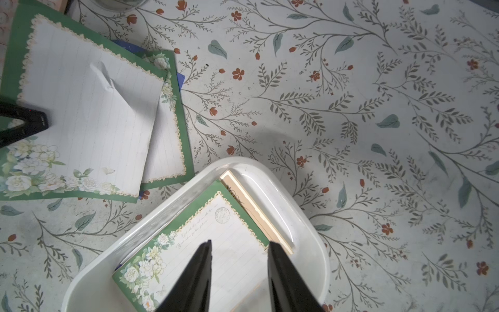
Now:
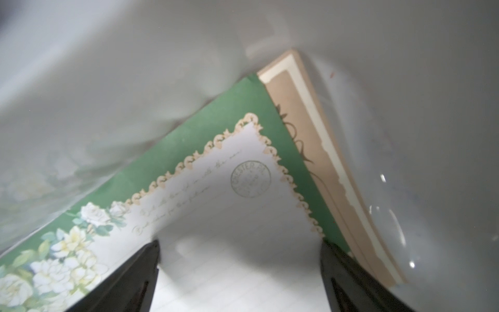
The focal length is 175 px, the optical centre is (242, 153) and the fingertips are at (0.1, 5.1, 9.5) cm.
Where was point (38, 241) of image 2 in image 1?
[141, 252]
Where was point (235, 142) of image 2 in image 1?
[215, 201]
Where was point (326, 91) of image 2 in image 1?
[244, 176]
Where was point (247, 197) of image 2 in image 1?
[222, 223]
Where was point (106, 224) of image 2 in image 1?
[166, 244]
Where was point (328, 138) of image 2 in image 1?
[249, 194]
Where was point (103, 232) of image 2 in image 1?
[165, 248]
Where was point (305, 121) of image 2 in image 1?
[237, 189]
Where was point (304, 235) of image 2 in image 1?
[248, 238]
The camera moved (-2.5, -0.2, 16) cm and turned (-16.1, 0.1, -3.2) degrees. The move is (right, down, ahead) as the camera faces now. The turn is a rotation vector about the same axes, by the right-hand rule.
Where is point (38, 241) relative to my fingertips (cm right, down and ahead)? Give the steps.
Same point in image 1: (141, 252)
Lens distortion: small
Corrected for the turn = (141, 252) rotated by (16.1, -0.1, 3.2) degrees = (147, 190)
Disparity in x = 147 - 38 = 109 px
Pixels from centre = 147 - 242 = -95 px
Depth = (focal length · move right - pixels from centre · move ahead) / disparity = (175 · (-2.5) - (-95) · 16) / 109 = (-437.5 - (-1520)) / 109 = 1082.5 / 109 = 9.9 cm
Right of the camera ≈ -11.5 cm
Down from the camera ≈ 4.7 cm
Offset = (right, down, depth) - fingertips = (-11.5, 4.7, 9.9) - (0.1, 5.1, 9.5) = (-11.6, -0.4, 0.4) cm
Between the fingers? no
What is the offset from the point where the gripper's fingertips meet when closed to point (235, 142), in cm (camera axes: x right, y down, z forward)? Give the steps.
Same point in image 1: (215, 201)
Lens distortion: small, but non-square pixels can throw off triangulation
Depth ≈ 8.1 cm
Right of the camera = (x - centre x) · depth / focal length = (235 - 242) · 8.1 / 175 = -0.3 cm
Down from the camera = (y - centre y) · depth / focal length = (142 - 153) · 8.1 / 175 = -0.5 cm
Offset = (right, down, depth) - fingertips = (-0.3, -0.5, 8.1) - (0.1, 5.1, 9.5) = (-0.4, -5.6, -1.4) cm
Between the fingers? no
